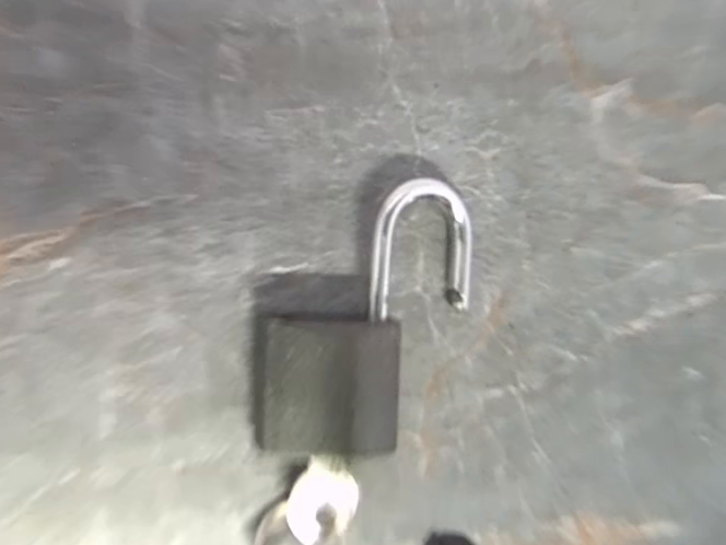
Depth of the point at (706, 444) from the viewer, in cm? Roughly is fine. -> Approximately 22 cm
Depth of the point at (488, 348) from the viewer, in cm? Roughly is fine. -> Approximately 20 cm
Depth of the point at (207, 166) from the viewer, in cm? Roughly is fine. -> Approximately 16 cm
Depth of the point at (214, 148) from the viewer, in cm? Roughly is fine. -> Approximately 16 cm
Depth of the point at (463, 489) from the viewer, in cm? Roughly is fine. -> Approximately 20 cm
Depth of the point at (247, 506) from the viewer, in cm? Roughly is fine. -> Approximately 18 cm
